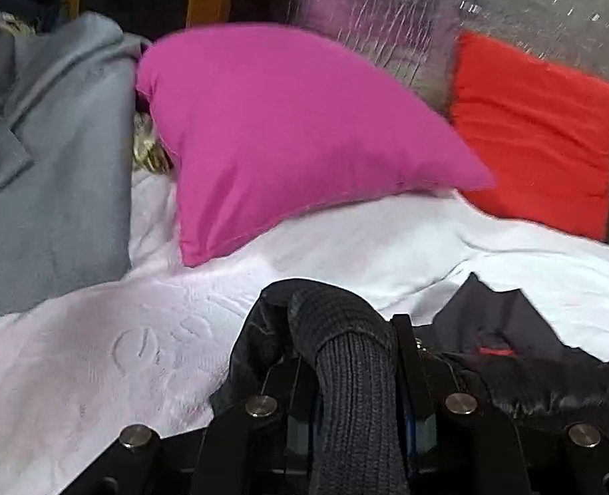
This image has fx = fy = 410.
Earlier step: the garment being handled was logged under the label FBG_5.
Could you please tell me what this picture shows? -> A black gripper is holding part of a dark garment over a bed with a white cover, with a magenta pillow, a red cushion and some grey fabric nearby.
Need the closer of the pink pillow located at (287, 125) and pixel (508, 463) to the camera. -> Pixel (508, 463) is in front.
How far does pixel (479, 13) lie from the point of view of this shot? -> I'd say 63.7 centimeters.
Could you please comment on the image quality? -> The scene is well lit, though the image is a little soft.
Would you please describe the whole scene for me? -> The view looks across a bed with a white cover, where a magenta pillow and a red cushion rest towards the back and grey fabric lies on the left. In the foreground, a black gripper has dark ribbed fabric between its jaws, with more of a black garment to the right. Some clear, shiny plastic-like material can be seen behind the pillows.
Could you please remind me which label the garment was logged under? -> It was FBG_5.
How much extra depth does the red cushion located at (540, 132) have over the white bedspread located at (40, 384)? -> My estimate is 34.9 centimeters.
Depth estimate for the grey coat located at (27, 171), please. -> Its depth is about 34.8 centimeters.
